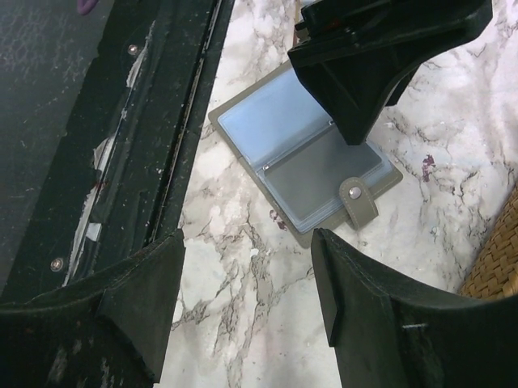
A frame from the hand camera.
1. How far must you still advance to be level with the card holder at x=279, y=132? Answer in a sentence.
I'd say 147 mm.
2. Sideways move to line up with the card holder, please. Tell me briefly.
About 23 mm right, I think.
